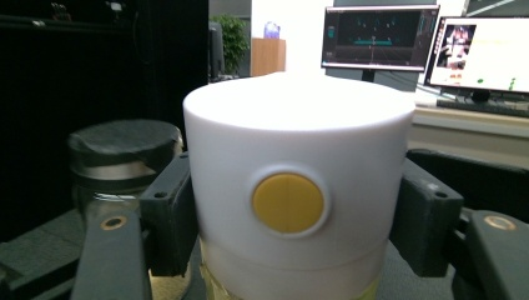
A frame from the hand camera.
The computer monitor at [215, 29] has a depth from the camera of 194 centimeters.
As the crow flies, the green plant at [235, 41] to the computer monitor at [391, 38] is 316 centimeters.
